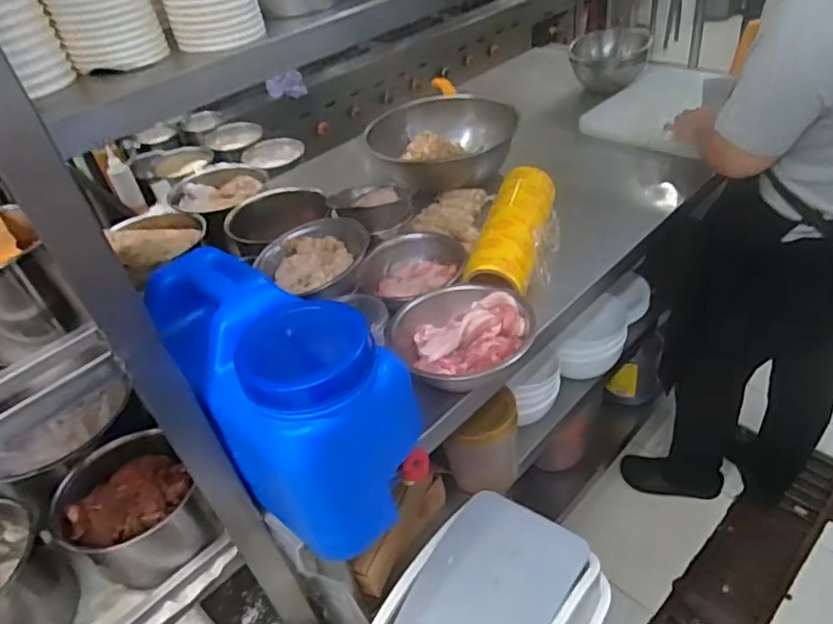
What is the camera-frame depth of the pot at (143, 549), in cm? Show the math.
Edge pixels: (54, 539), (178, 459)
Real span across the line of sight ≈ 16.6 cm
Span in the image = √((178 − 54)² + (539 − 459)²) = 148 px
Focal length ≈ 630 px
Depth = focal length × real span ÷ span in the image = 630 × 16.6 ÷ 148 = 70.7 cm
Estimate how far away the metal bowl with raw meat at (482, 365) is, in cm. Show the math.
Edge pixels: (389, 330), (533, 330)
Real span across the line of sight ≈ 20.0 cm
Span in the image = 533 − 389 = 144 px
Depth = focal length × real span ÷ span in the image = 630 × 20.0 ÷ 144 = 87.5 cm
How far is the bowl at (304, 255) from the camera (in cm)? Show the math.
Edge pixels: (256, 258), (363, 258)
Real span across the line of sight ≈ 15.7 cm
Span in the image = 363 − 256 = 107 px
Depth = focal length × real span ÷ span in the image = 630 × 15.7 ÷ 107 = 92.4 cm
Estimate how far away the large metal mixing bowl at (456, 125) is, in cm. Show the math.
Edge pixels: (366, 148), (519, 115)
Real span across the line of sight ≈ 31.8 cm
Span in the image = √((519 − 366)² + (148 − 115)²) = 157 px
Depth = focal length × real span ÷ span in the image = 630 × 31.8 ÷ 157 = 127.6 cm
